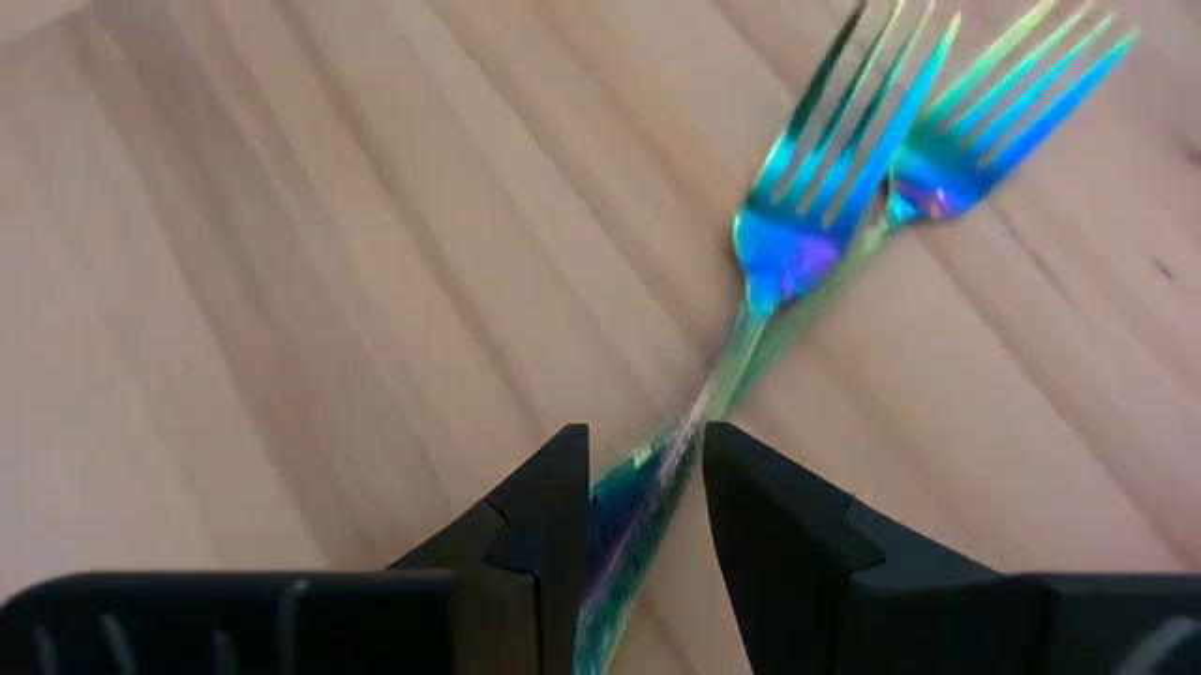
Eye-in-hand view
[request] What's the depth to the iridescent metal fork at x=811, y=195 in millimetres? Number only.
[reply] 138
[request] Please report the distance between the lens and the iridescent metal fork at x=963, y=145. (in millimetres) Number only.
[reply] 142
